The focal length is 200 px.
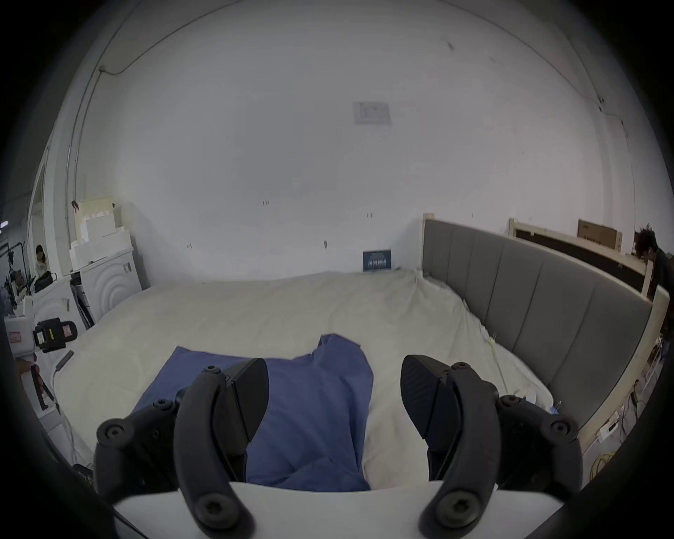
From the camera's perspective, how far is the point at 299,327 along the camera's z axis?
673 mm

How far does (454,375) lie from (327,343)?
476 millimetres

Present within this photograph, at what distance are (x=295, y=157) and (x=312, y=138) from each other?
0.15 metres

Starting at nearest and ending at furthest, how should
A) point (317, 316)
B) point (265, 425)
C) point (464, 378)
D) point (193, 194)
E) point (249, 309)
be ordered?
point (464, 378) → point (265, 425) → point (317, 316) → point (249, 309) → point (193, 194)

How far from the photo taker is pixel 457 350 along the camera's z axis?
18.34 inches

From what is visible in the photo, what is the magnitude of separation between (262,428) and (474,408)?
438 millimetres

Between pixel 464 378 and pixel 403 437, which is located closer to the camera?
pixel 464 378

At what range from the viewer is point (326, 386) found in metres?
0.41

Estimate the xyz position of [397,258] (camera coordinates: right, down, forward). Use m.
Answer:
(0.386, -0.077, 1.234)

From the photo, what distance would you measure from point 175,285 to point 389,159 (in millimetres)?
1656

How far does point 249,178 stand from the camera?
105.1 cm

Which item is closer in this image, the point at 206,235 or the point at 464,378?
the point at 464,378

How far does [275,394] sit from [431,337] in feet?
1.53

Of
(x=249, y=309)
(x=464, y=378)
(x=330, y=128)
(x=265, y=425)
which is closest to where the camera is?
(x=464, y=378)

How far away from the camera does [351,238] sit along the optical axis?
1191 mm

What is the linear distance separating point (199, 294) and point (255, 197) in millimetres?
665

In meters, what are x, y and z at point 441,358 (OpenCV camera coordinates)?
(0.280, 0.237, 0.454)

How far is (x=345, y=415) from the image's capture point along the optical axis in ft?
1.12

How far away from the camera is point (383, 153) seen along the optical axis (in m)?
1.03

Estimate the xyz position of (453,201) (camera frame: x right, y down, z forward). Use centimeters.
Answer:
(76.0, -45.4, 112.1)

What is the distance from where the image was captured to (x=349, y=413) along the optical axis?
34.9cm

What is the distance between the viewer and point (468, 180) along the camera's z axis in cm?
107.2

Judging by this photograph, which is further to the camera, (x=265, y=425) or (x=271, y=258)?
(x=271, y=258)
